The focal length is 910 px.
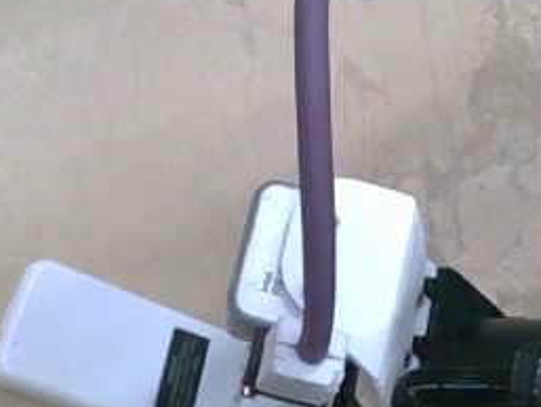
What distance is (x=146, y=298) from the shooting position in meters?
0.401

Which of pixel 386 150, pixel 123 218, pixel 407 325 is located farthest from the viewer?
pixel 386 150

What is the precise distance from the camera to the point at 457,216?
0.503 m

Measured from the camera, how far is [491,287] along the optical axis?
0.495m

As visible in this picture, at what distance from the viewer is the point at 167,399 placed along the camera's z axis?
0.368m

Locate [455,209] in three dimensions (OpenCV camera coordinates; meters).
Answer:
(0.104, 0.004, 0.503)

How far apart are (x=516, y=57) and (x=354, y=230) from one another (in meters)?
0.373

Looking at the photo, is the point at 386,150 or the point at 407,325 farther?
the point at 386,150

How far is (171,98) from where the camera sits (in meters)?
0.444

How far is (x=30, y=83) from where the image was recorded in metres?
0.414

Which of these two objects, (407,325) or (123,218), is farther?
(123,218)

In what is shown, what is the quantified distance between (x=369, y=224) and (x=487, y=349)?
6.6 centimetres

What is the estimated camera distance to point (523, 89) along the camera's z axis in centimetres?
56.5

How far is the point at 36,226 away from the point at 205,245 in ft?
0.252

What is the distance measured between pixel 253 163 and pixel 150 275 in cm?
8.2

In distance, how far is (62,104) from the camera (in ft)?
1.368

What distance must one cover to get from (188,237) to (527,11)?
0.981 ft

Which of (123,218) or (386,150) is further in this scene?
(386,150)

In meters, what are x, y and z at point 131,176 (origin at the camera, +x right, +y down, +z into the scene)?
(-0.062, -0.011, 0.419)

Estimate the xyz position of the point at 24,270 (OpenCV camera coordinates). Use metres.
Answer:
(-0.102, 0.029, 0.381)

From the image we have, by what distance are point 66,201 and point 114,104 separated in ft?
0.181

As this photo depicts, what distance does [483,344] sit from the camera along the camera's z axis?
0.276 m

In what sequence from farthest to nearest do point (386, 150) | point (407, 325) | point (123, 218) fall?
1. point (386, 150)
2. point (123, 218)
3. point (407, 325)
